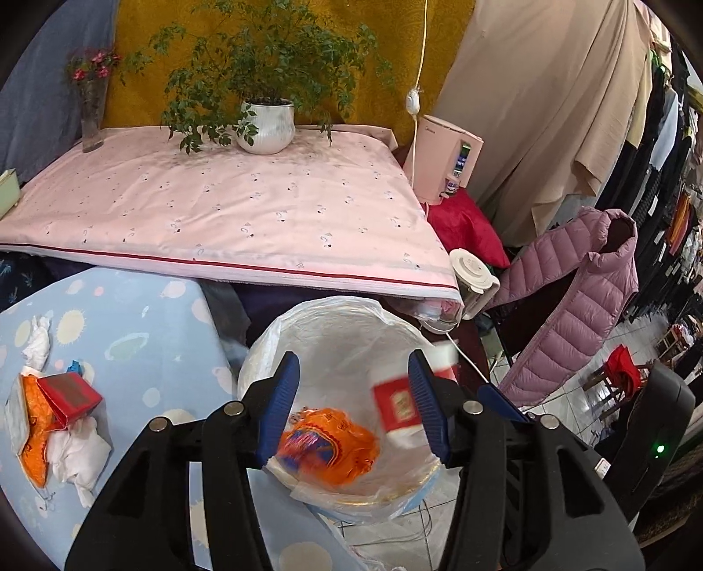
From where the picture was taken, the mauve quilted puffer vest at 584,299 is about 49.4 cm away.
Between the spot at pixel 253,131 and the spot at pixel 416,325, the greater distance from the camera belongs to the spot at pixel 416,325.
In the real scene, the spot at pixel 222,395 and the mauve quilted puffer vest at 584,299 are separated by 76.9 cm, point to point.
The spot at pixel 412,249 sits 44.0 cm from the camera.
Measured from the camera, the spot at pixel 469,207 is 77.5 cm away.
